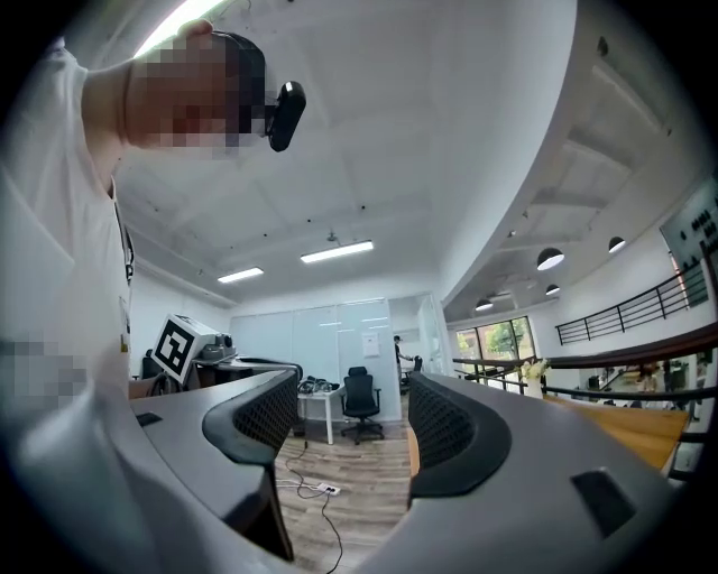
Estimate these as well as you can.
1. Verify: pixel (x=396, y=197) has smaller depth from the camera than pixel (x=349, y=294). True or false?
True
2. If you measured from the camera, how much farther would pixel (x=260, y=264) be than pixel (x=309, y=369)? Reply in plain English.
About 0.95 m further away.
3. Let me know the depth of pixel (x=448, y=279). Reply in plain English.
I'd estimate 2.74 m.
4. How far is pixel (x=364, y=211) from where the picture was taken? Reply in plain English.
The camera is 2.92 m from pixel (x=364, y=211).
